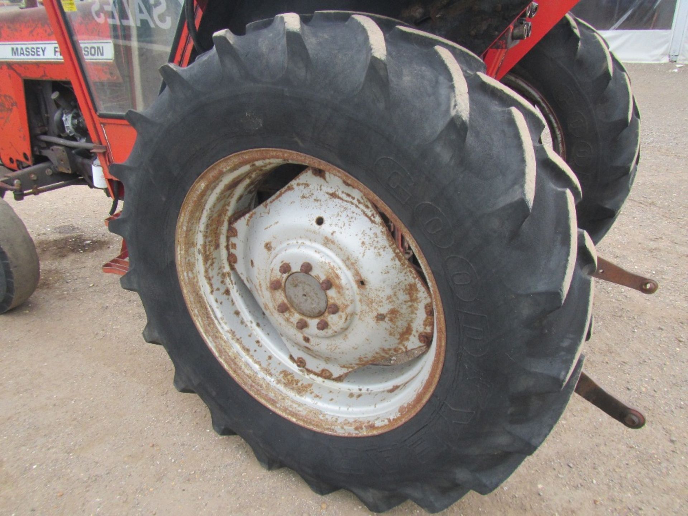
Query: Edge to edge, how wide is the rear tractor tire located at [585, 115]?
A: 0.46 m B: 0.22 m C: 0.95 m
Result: A: 0.46 m
